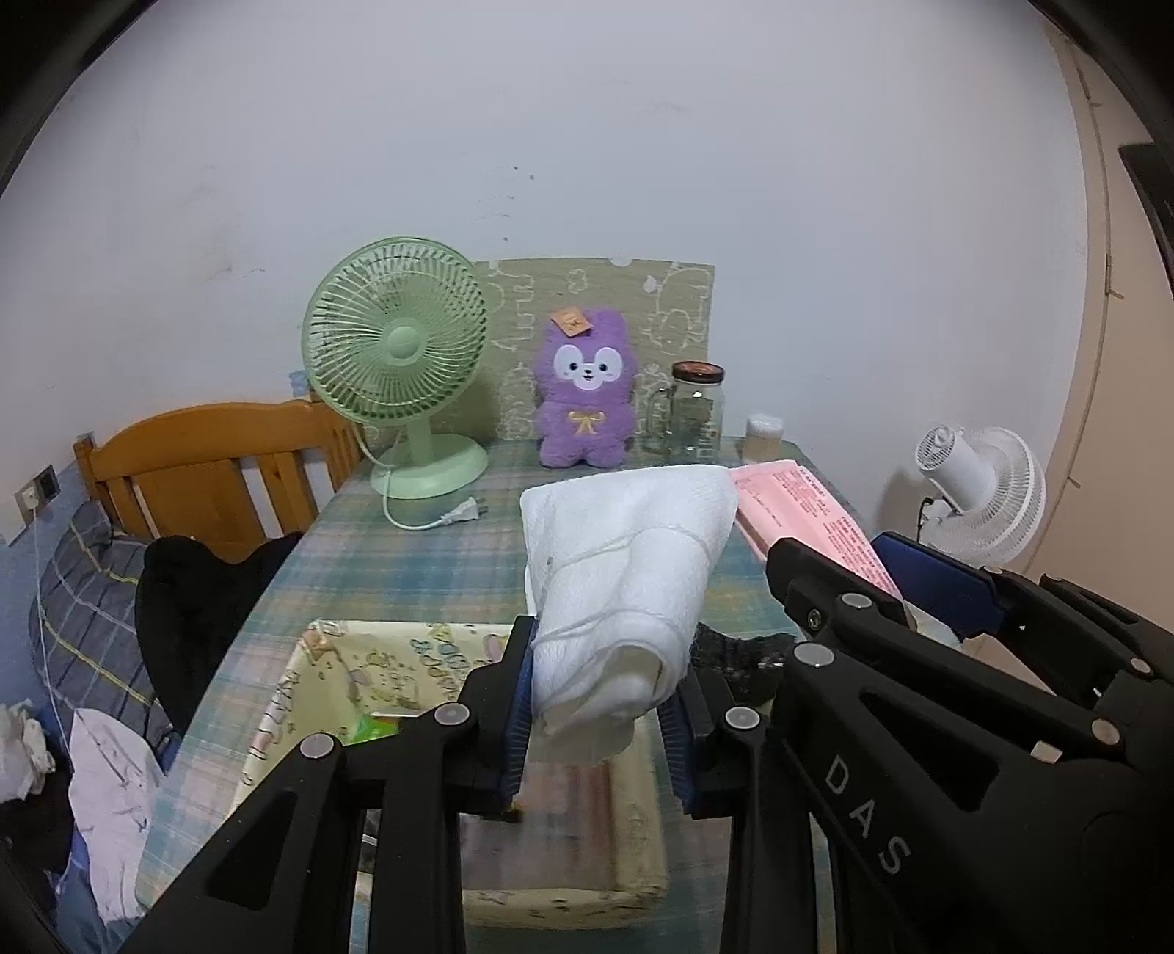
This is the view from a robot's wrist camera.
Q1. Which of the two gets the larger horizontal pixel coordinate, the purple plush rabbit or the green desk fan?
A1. The purple plush rabbit.

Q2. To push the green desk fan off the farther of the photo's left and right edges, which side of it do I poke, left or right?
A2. Left.

